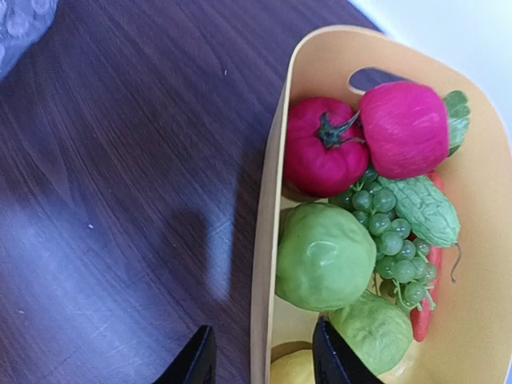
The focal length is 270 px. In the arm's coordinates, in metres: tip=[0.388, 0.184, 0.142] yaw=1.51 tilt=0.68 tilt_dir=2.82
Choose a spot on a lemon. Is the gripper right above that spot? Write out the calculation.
Lemon: pixel (292, 368)
Going straight down, the gripper lands at: (255, 324)
Error right in the image ≈ 0.037 m
Error up in the image ≈ -0.053 m
Image right, in the arm's axes = (cos(yaw), sin(yaw)) = (cos(1.51), sin(1.51)) = (0.061, 0.998)
Image up, in the arm's axes = (-sin(yaw), cos(yaw)) = (-0.998, 0.061)
Move = error right × image right + error up × image up = 0.037 × (0.061, 0.998) + (-0.053) × (-0.998, 0.061) = (0.055, 0.034) m
New position = tip + move = (0.388, 0.184) + (0.055, 0.034) = (0.443, 0.218) m
Length of the move = √(0.055² + 0.034²) = 0.065 m
Lined up (within 0.02 m)? 0.065 ≥ 0.02, so no
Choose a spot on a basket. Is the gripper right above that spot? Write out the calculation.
Basket: pixel (466, 348)
Going straight down, the gripper lands at: (255, 324)
Error right in the image ≈ 0.201 m
Error up in the image ≈ -0.071 m
Image right, in the arm's axes = (cos(yaw), sin(yaw)) = (cos(1.51), sin(1.51)) = (0.061, 0.998)
Image up, in the arm's axes = (-sin(yaw), cos(yaw)) = (-0.998, 0.061)
Move = error right × image right + error up × image up = 0.201 × (0.061, 0.998) + (-0.071) × (-0.998, 0.061) = (0.083, 0.196) m
New position = tip + move = (0.388, 0.184) + (0.083, 0.196) = (0.471, 0.380) m
Length of the move = √(0.083² + 0.196²) = 0.213 m
Lined up (within 0.02 m)? 0.213 ≥ 0.02, so no
